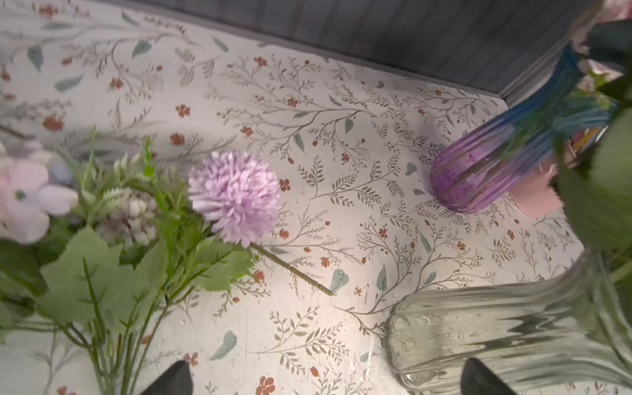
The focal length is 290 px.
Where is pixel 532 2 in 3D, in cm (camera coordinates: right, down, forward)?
(40.5, -33.9, 53.7)

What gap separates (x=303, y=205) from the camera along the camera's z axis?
1.152ft

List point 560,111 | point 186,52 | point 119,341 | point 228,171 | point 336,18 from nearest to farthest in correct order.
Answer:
point 228,171
point 119,341
point 560,111
point 186,52
point 336,18

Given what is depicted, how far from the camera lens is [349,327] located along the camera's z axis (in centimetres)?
30.3

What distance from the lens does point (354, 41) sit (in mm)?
540

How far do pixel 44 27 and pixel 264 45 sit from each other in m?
0.254

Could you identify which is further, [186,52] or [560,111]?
[186,52]

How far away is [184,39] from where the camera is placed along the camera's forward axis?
39.7 cm

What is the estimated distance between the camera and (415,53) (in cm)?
58.8

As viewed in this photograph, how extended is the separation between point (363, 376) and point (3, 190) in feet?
0.999

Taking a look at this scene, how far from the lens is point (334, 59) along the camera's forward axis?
508 millimetres

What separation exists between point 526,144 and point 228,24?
0.465 meters

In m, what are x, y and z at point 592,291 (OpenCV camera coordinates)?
(0.150, 0.048, 0.148)

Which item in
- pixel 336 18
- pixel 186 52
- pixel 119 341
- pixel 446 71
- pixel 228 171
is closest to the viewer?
pixel 228 171

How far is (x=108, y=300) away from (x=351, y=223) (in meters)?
0.255

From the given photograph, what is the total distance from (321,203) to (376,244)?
0.087 metres

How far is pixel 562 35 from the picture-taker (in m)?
0.617

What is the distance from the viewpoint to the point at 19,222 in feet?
0.515

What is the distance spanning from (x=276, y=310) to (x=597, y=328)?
23.9cm

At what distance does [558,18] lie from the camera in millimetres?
578

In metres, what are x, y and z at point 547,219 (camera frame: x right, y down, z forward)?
(0.450, 0.041, 0.540)

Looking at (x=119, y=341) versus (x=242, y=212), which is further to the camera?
(x=119, y=341)

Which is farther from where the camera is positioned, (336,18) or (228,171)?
(336,18)
